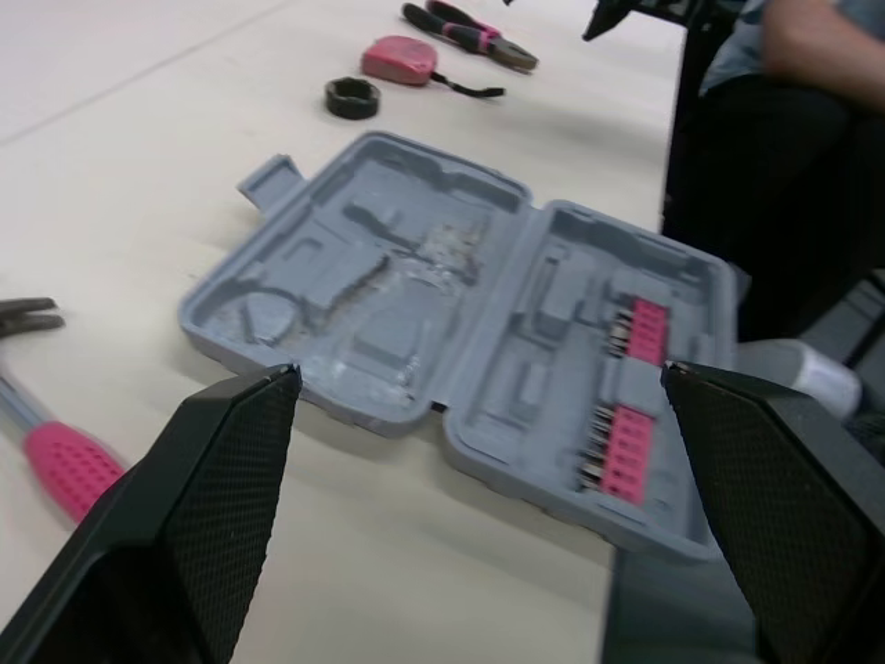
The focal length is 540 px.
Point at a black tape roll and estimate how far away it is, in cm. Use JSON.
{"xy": [351, 97], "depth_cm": 42.4}
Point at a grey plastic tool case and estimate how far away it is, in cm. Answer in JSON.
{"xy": [407, 275], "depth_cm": 29.3}
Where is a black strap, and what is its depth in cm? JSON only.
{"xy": [437, 76], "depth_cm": 47.0}
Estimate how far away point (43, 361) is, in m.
0.230
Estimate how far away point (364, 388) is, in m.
0.242
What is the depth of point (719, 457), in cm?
8.3
